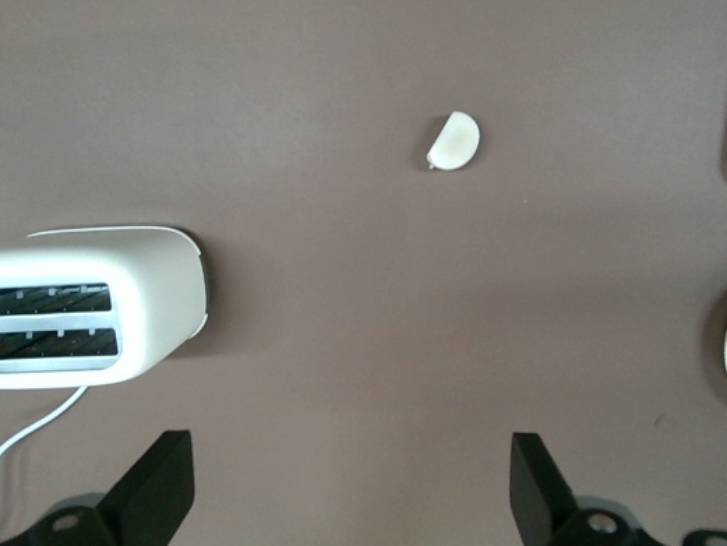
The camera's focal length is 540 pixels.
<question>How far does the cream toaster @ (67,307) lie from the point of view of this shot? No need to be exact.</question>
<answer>Roughly 52 cm.</answer>
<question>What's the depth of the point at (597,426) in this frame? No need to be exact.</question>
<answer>Roughly 66 cm.</answer>
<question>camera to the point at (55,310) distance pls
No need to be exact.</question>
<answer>Roughly 52 cm.</answer>
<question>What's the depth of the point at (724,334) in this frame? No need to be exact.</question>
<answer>Roughly 62 cm.</answer>
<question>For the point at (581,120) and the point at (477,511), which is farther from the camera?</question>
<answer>The point at (477,511).</answer>
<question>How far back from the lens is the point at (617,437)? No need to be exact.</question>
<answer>Roughly 66 cm.</answer>
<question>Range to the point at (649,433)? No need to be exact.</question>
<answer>Roughly 65 cm.</answer>
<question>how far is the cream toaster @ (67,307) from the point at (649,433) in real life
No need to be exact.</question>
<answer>Roughly 67 cm.</answer>
